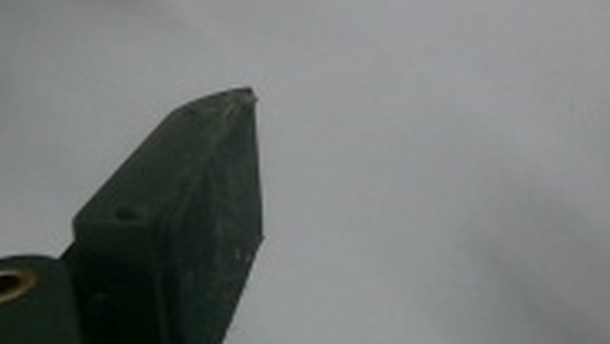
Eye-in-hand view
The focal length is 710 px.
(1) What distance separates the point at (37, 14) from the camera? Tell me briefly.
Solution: Around 27.3 cm.
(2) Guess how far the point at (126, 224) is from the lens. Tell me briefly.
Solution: Somewhere near 7.1 cm.
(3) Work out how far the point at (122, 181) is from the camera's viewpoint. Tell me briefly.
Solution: Roughly 7.9 cm from the viewpoint.
